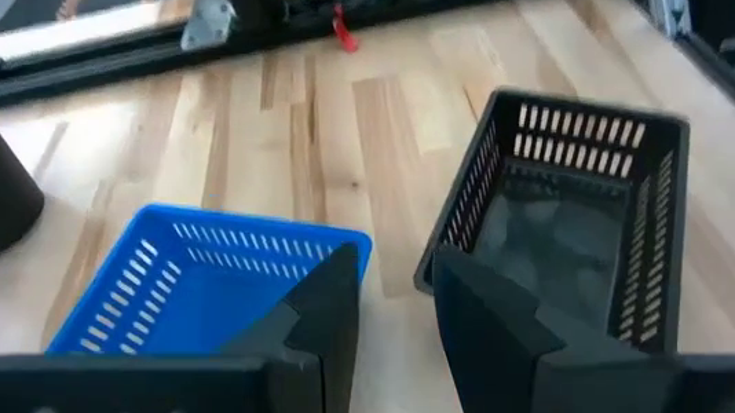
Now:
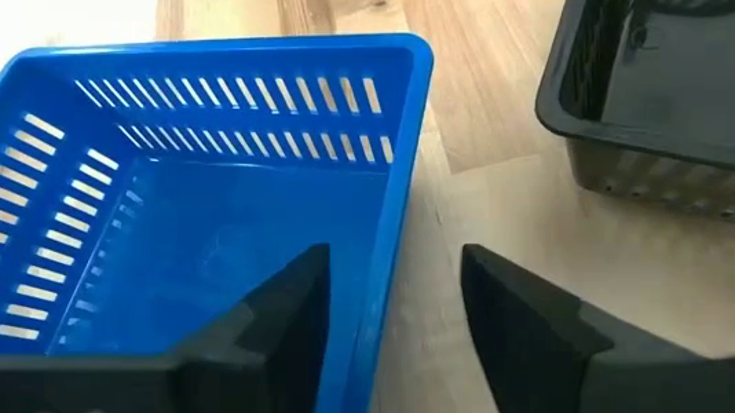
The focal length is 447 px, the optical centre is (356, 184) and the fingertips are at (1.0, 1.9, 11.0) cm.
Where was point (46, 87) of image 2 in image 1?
[156, 225]
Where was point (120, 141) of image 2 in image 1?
[186, 257]
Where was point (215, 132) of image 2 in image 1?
[240, 258]
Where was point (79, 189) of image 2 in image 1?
[159, 286]
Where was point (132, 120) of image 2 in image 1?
[197, 247]
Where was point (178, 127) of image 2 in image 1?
[219, 253]
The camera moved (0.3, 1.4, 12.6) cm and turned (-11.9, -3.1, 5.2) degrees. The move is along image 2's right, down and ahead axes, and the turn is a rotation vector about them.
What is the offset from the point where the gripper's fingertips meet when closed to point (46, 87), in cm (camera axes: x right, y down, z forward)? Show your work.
In image 1: (156, 225)
Lens distortion: small
With the camera's turn undone = (156, 225) rotated by (11.9, 3.1, -5.2) degrees = (185, 149)
Parallax in x = 185 - 46 = 139 px
Pixels from centre = 185 - 356 = -171 px
Depth = (focal length * move right - pixels from centre * move ahead) / parallax = (447 * 0.3 - (-171) * 12.6) / 139 = (134.1 - (-2154.6)) / 139 = 2288.7 / 139 = 16.5 cm
Right of the camera = (x - centre x) * depth / focal length = (46 - 356) * 16.5 / 447 = -11.4 cm
Down from the camera = (y - centre y) * depth / focal length = (87 - 184) * 16.5 / 447 = -3.6 cm
Offset = (right, down, depth) - fingertips = (-11.4, -3.6, 16.5) - (1.0, 1.9, 11.0) = (-12.4, -5.5, 5.5) cm
Between the fingers? no
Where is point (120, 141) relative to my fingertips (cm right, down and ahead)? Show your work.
In image 1: (186, 257)
Lens distortion: small
With the camera's turn undone = (186, 257) rotated by (11.9, 3.1, -5.2) degrees = (218, 177)
Parallax in x = 218 - 120 = 98 px
Pixels from centre = 218 - 356 = -138 px
Depth = (focal length * move right - pixels from centre * move ahead) / parallax = (447 * 0.3 - (-138) * 12.6) / 98 = (134.1 - (-1738.8)) / 98 = 1872.9 / 98 = 19.1 cm
Right of the camera = (x - centre x) * depth / focal length = (120 - 356) * 19.1 / 447 = -10.1 cm
Down from the camera = (y - centre y) * depth / focal length = (141 - 184) * 19.1 / 447 = -1.8 cm
Offset = (right, down, depth) - fingertips = (-10.1, -1.8, 19.1) - (1.0, 1.9, 11.0) = (-11.1, -3.7, 8.1) cm
Between the fingers? no
